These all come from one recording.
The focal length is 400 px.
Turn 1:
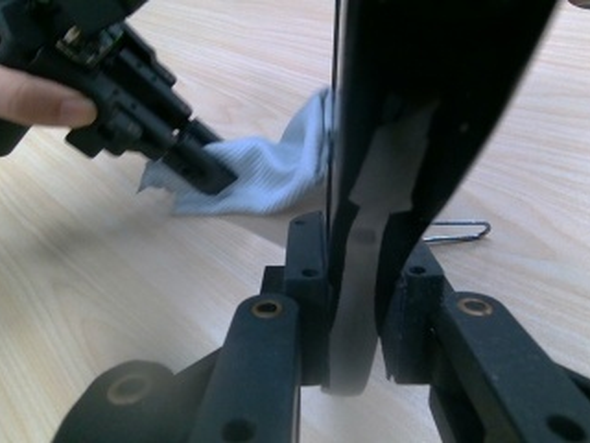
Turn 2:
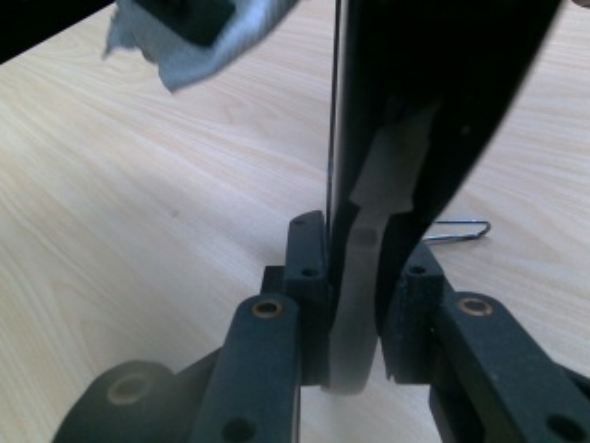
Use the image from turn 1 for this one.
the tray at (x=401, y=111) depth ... 5 cm
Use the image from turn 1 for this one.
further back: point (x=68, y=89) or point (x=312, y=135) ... point (x=312, y=135)
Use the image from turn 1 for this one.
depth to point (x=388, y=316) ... 8 cm
